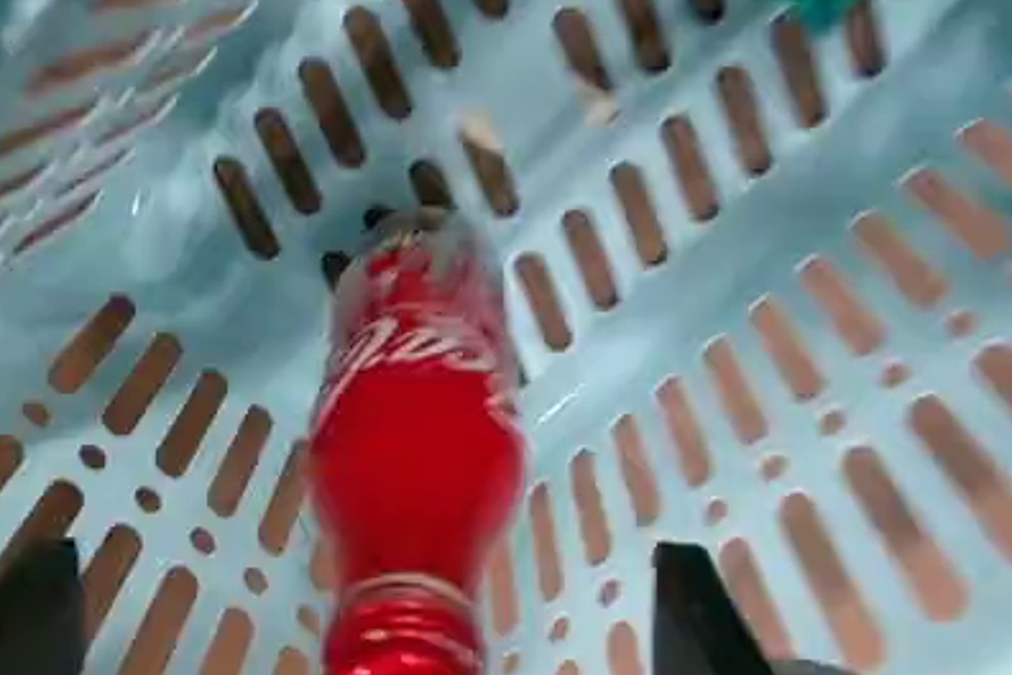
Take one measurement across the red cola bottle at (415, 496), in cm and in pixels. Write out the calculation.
True span ≈ 4.2 cm
Opposite edges: (313, 496), (517, 496)
Span in pixels = 517 − 313 = 204 px
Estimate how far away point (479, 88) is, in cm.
31.2
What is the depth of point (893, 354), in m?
0.245
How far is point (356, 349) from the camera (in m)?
0.234
